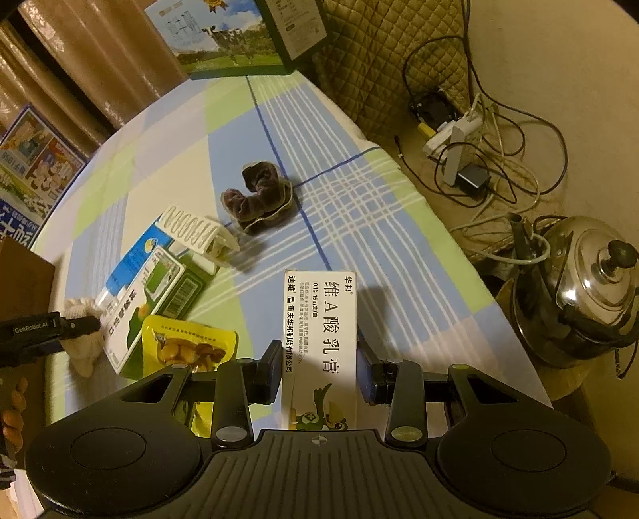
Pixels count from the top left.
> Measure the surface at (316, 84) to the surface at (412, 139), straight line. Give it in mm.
around 263 mm
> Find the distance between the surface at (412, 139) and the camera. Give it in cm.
around 63.5 cm
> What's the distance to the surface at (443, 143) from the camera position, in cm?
around 56.3 cm
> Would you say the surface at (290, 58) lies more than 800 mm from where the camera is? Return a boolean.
false
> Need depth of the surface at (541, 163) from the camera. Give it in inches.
around 19.8 in
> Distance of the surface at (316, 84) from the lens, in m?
around 0.513 m
